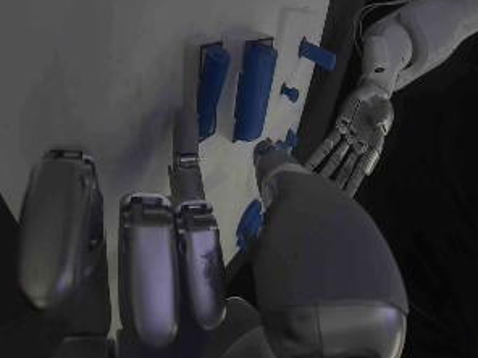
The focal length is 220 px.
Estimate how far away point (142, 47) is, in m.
0.103
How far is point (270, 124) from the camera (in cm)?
27.0
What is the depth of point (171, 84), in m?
0.130
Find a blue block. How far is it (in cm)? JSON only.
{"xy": [255, 83], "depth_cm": 15.1}
